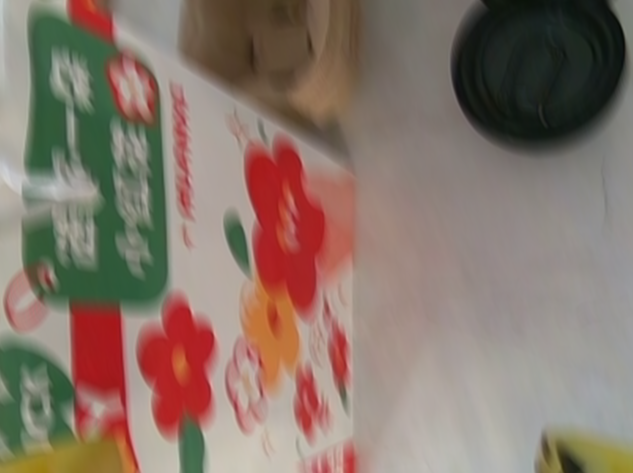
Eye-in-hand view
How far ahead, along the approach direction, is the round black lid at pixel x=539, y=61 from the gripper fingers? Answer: Approximately 29.0 cm
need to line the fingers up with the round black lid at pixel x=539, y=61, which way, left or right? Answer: Right
